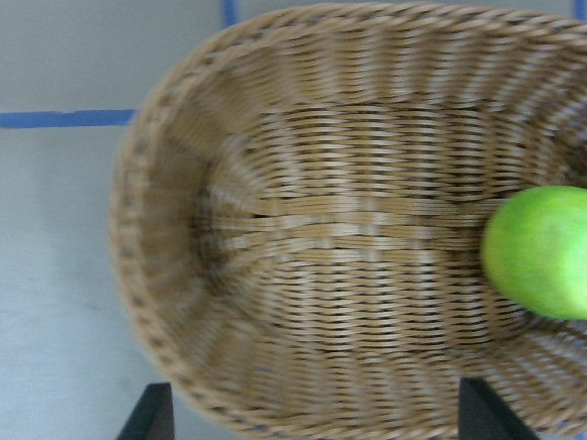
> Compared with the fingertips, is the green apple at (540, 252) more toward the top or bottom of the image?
Top
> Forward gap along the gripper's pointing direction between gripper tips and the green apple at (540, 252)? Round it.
4 inches
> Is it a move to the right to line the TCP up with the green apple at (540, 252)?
Yes
